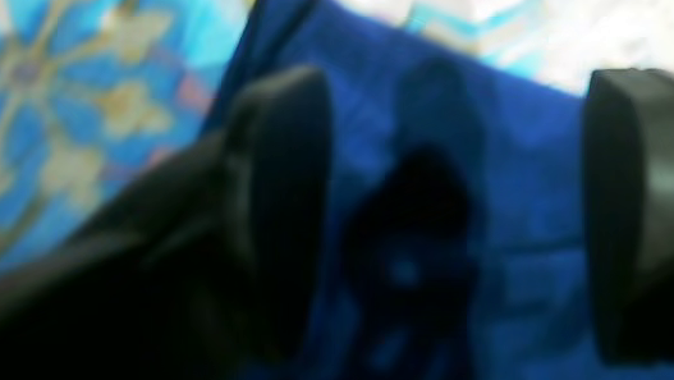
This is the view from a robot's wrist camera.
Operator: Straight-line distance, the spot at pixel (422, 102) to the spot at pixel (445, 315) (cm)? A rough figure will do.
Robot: Roughly 5 cm in a straight line.
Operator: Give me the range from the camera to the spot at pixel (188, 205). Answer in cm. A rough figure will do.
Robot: About 9 cm from the camera.
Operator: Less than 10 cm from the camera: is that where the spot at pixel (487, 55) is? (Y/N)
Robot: N.
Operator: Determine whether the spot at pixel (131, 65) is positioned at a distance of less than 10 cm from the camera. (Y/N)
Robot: N.
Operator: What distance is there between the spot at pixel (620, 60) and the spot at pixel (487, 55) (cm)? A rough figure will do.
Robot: My estimate is 4 cm.
